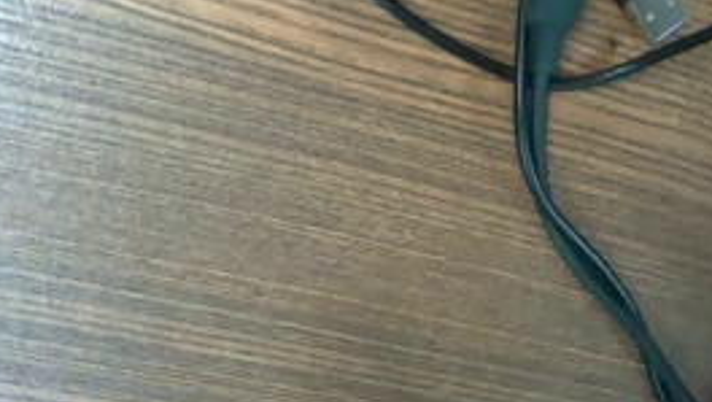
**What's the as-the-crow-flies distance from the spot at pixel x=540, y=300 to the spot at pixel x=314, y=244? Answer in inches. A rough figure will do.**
2 inches

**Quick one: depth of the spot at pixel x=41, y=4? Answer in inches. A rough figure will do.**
8 inches

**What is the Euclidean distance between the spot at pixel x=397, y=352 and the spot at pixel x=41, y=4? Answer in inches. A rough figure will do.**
5 inches

